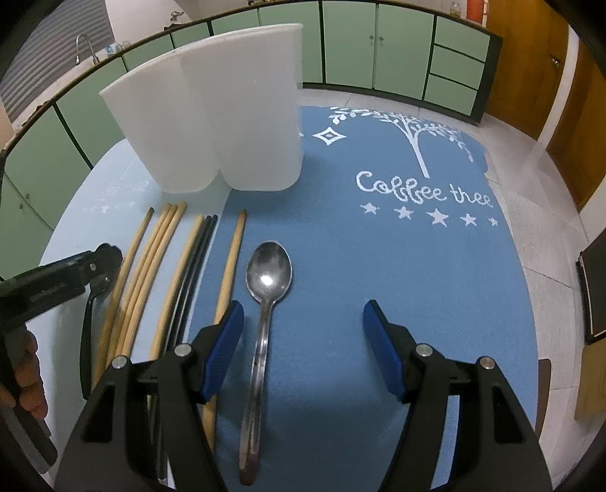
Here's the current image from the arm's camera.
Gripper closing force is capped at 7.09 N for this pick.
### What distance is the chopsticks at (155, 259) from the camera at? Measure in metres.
Somewhere near 0.149 m.

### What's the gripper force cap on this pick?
7.09 N

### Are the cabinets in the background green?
Yes, the cabinets along the back are a pale green.

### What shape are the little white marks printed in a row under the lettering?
They're star-shaped.

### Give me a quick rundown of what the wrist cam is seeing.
A blue table with white lettering and a tree design holds a spoon, several light and dark sticks, and white cup-like containers. Black gripper fingers with blue pads reach in from the bottom, and a hand is visible at the left edge. Behind the table there are green cabinets, a tiled floor and brown doors.

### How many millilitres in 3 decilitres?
300 mL

